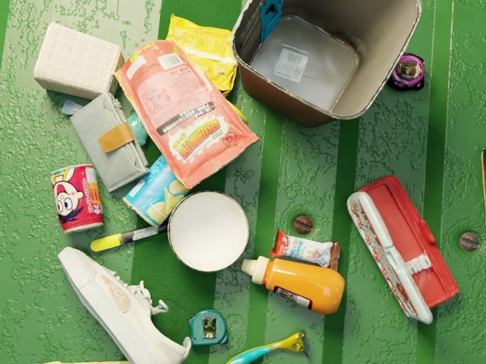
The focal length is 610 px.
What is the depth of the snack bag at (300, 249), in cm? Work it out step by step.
Opposite edges: (274, 243), (339, 256)
Actual size ≈ 9.9 cm
Size in pixels = √((339 - 274)² + (256 - 243)²) = 66 px
Depth = focal length · actual size / size in pixels = 610 · 9.9 / 66 = 91.5 cm
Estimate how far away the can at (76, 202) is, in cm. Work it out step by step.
Opposite edges: (70, 165), (83, 230)
Actual size ≈ 9.9 cm
Size in pixels = √((83 - 70)² + (230 - 165)²) = 66 px
Depth = focal length · actual size / size in pixels = 610 · 9.9 / 66 = 91.5 cm
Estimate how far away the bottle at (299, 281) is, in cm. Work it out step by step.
Opposite edges: (243, 259), (341, 301)
Actual size ≈ 15.5 cm
Size in pixels = √((341 - 243)² + (301 - 259)²) = 107 px
Depth = focal length · actual size / size in pixels = 610 · 15.5 / 107 = 88.4 cm
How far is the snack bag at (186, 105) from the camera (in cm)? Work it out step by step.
Opposite edges: (134, 52), (225, 166)
Actual size ≈ 20.6 cm
Size in pixels = √((225 - 134)² + (166 - 52)²) = 146 px
Depth = focal length · actual size / size in pixels = 610 · 20.6 / 146 = 86.1 cm
